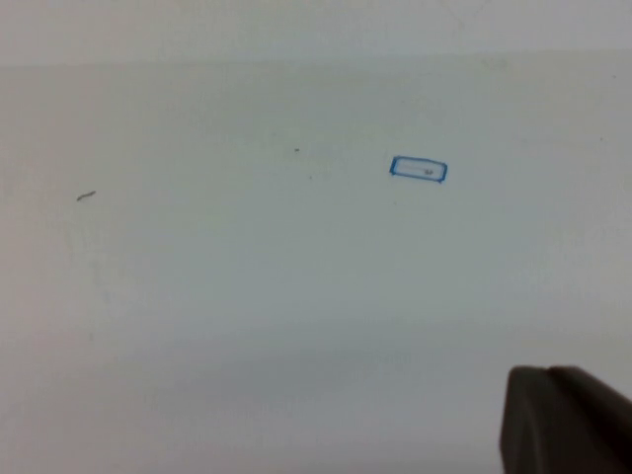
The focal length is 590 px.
| depth of pixel column 456, row 138 | 44.8cm. |
| depth to the small blue-outlined rectangle at column 418, row 170 | 41.9cm. |
| camera range to pixel column 333, row 86 | 50.5cm. |
| 3D distance between pixel column 193, row 108 and the small blue-outlined rectangle at column 418, row 170 | 18.8cm. |
| pixel column 80, row 58 distance to camera | 52.9cm. |
